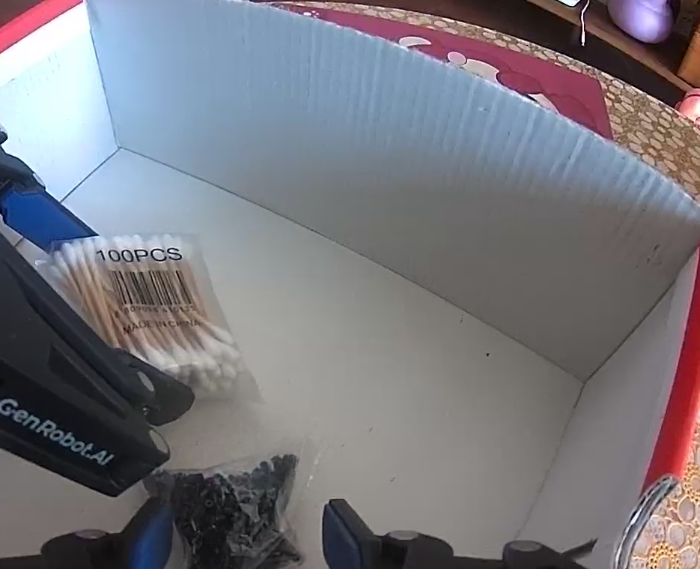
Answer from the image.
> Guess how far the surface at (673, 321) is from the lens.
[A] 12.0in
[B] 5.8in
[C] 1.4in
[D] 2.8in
[B]
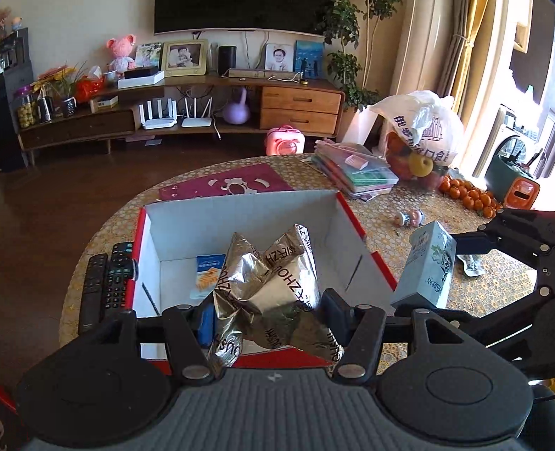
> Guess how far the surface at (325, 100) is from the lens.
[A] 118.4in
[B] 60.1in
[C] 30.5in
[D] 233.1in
[B]
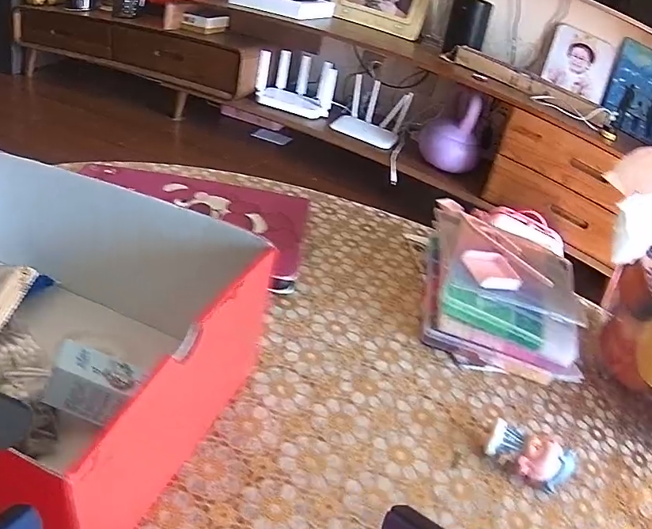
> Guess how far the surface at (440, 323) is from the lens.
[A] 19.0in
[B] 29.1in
[A]
